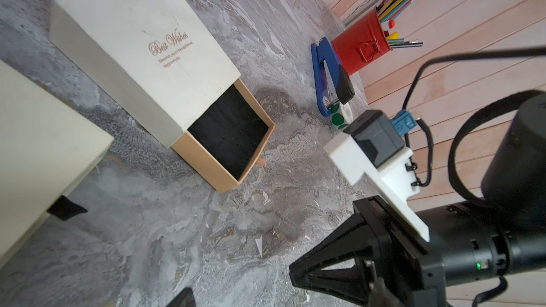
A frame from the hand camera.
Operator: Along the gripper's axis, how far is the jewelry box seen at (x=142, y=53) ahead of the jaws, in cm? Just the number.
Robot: 9.9
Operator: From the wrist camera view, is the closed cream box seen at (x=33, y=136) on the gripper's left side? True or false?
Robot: True.
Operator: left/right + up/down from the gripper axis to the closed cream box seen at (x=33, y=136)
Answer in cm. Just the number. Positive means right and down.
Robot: (-11.3, -5.8)
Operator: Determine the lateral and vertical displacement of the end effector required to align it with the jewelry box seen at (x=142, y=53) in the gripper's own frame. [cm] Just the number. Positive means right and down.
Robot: (-9.4, -9.0)
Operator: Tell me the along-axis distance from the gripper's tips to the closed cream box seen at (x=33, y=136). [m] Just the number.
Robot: 0.031
